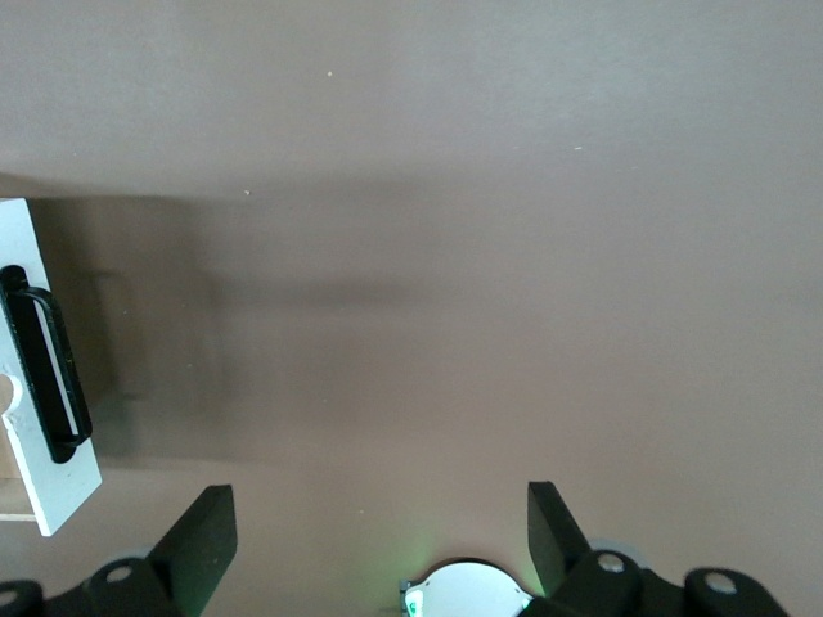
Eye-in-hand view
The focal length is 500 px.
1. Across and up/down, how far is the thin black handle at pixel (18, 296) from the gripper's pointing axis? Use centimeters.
Left: 33.8 cm / up: 4.0 cm.
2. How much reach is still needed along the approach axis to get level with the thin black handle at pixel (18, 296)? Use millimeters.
284 mm.
